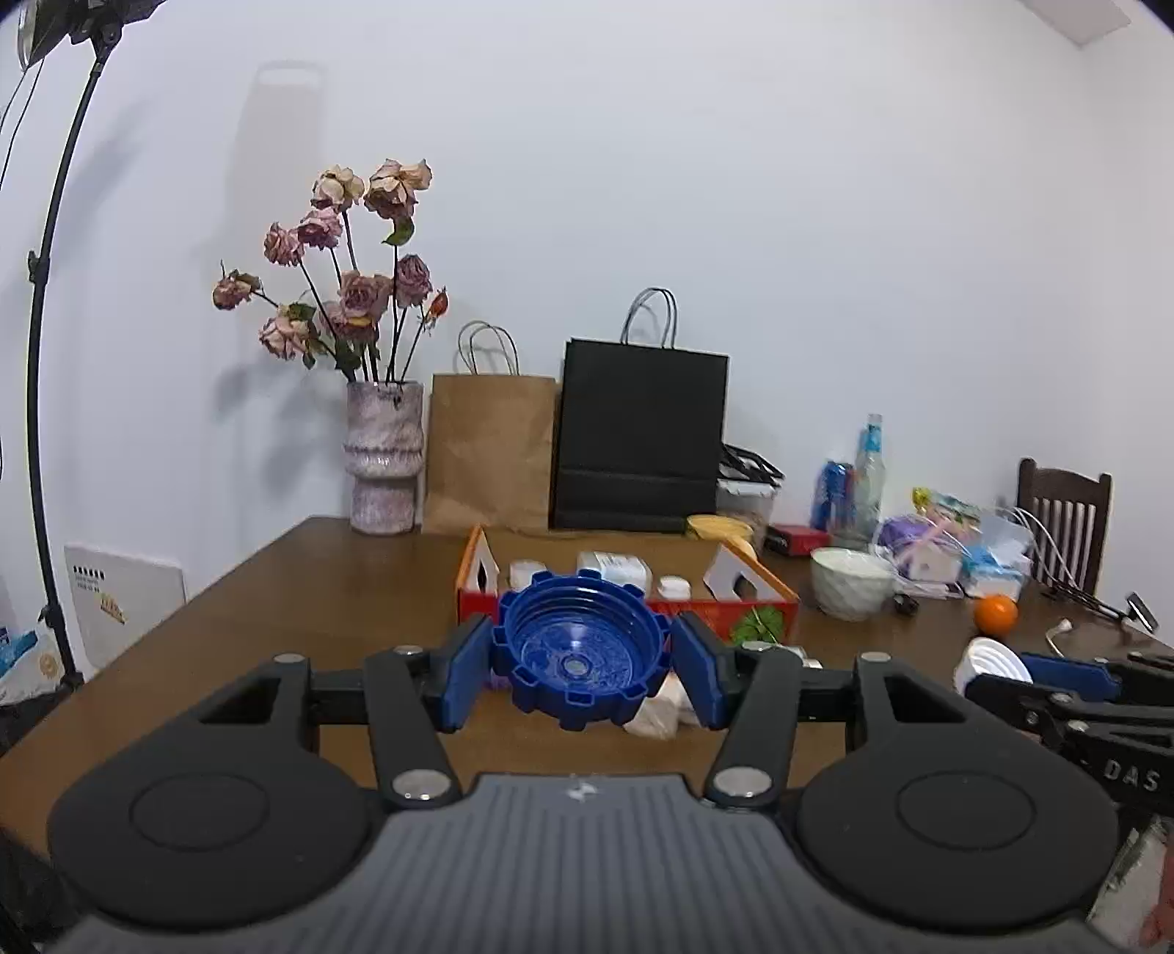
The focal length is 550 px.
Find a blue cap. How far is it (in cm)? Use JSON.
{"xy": [580, 654], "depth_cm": 14.9}
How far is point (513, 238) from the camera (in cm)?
87.2
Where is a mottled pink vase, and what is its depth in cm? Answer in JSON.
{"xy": [385, 435], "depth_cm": 79.9}
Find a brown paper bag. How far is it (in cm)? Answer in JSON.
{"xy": [491, 425], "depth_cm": 87.2}
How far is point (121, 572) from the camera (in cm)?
90.7
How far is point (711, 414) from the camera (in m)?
0.841
